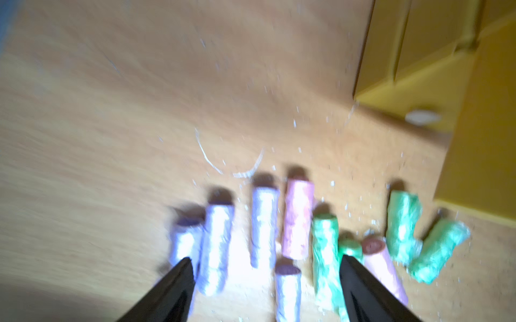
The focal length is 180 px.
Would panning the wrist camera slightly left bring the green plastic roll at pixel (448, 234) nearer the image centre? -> No
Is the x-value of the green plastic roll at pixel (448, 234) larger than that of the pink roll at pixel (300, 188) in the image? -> Yes
